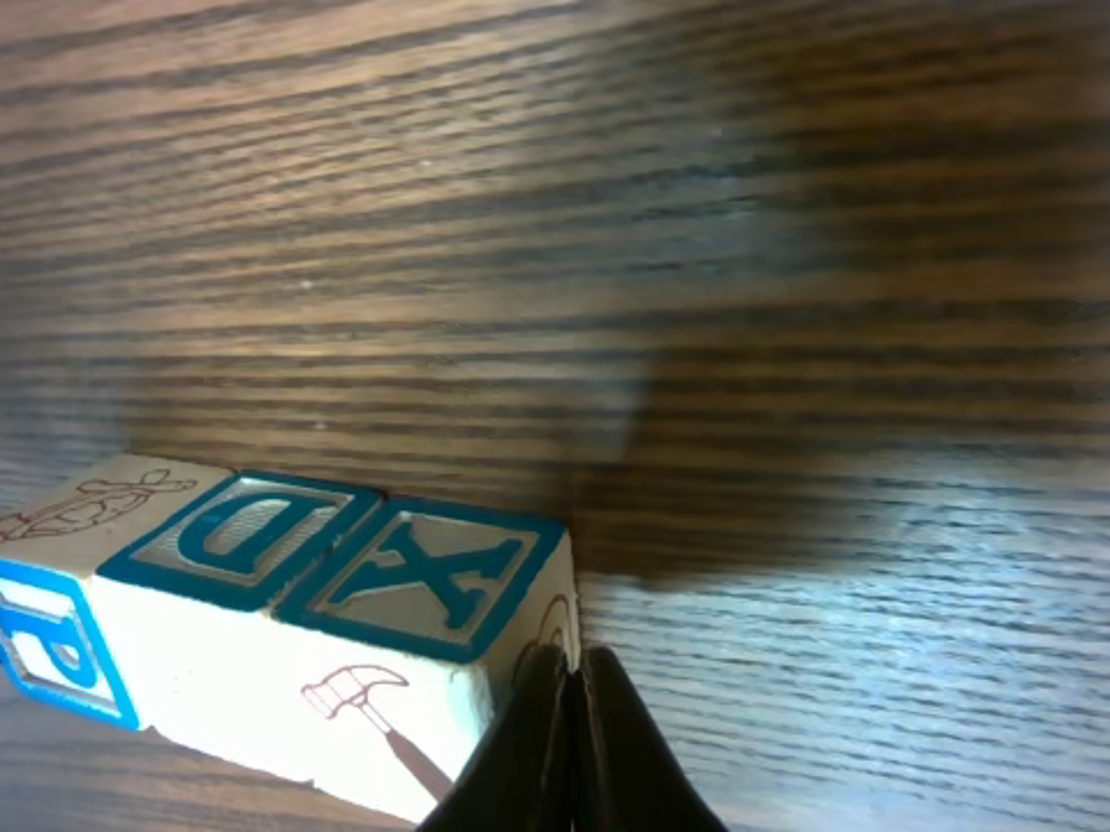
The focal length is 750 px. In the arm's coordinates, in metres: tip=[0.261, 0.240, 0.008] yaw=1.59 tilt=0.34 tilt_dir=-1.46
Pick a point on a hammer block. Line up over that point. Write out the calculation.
Hammer block: at (304, 620)
Spot straight below the gripper: (606, 601)
Offset right in the picture ≈ -0.030 m
Offset up in the picture ≈ 0.011 m (measured in the arm's xy plane; from this camera angle, the point appears below the landing spot)
Picture right, in the arm's axes = (cos(yaw), sin(yaw)) = (cos(1.59), sin(1.59)) = (-0.019, 1.000)
Picture up, in the arm's axes = (-sin(yaw), cos(yaw)) = (-1.000, -0.019)
Move = offset right × picture right + offset up × picture up = -0.030 × (-0.019, 1.000) + 0.011 × (-1.000, -0.019) = (-0.010, -0.030) m
New position = tip + move = (0.261, 0.240) + (-0.010, -0.030) = (0.251, 0.210) m
Distance to move = √((-0.010)² + (-0.030)²) = 0.032 m
Lined up to begin with (within 0.02 m)? 0.032 ≥ 0.02, so no
